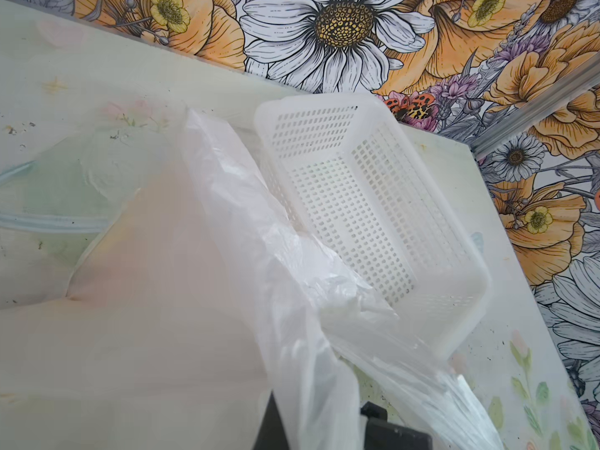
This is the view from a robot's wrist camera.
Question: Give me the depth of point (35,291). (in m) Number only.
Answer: 0.269

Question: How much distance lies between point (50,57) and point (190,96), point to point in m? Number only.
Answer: 0.178

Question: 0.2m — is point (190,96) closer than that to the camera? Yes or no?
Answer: no

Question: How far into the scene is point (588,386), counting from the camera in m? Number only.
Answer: 0.624

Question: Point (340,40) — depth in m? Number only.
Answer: 0.507

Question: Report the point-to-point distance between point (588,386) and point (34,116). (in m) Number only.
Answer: 1.083

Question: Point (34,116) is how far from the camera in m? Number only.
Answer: 0.328

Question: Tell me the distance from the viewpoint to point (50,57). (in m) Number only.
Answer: 0.362

